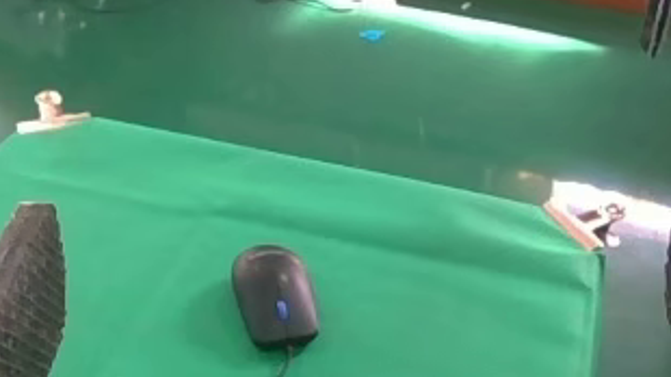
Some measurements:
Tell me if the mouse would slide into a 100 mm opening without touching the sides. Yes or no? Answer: Yes.
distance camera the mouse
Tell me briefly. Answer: The camera is separated from the mouse by 712 mm.
